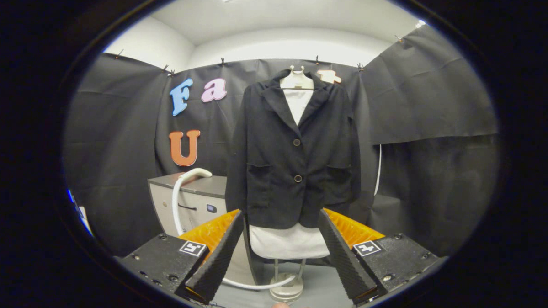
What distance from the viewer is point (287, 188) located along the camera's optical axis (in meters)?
0.449

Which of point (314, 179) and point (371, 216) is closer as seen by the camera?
point (314, 179)

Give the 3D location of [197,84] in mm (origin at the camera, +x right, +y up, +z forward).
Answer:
(-664, 677, 995)

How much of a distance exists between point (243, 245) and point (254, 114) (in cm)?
61.3

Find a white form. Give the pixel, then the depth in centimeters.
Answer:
(289, 241), 42.6 centimeters

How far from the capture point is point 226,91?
3.197 ft

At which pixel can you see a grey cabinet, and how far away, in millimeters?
(193,202), 481 millimeters

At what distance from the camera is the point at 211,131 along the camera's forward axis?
0.956 metres

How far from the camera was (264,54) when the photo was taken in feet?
3.469

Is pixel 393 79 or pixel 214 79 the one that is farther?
pixel 214 79

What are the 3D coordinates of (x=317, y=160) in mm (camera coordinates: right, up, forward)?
(140, -23, 461)

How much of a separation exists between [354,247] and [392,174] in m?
1.022

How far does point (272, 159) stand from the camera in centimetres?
46.7

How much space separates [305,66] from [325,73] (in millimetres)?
178

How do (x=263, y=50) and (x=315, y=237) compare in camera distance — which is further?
(x=263, y=50)

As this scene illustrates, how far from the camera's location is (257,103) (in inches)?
19.85

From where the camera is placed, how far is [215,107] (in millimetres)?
965

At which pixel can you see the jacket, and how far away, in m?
[294, 152], 0.467 m

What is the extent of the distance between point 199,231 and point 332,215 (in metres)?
0.123

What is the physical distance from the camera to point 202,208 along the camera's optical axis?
48.0cm
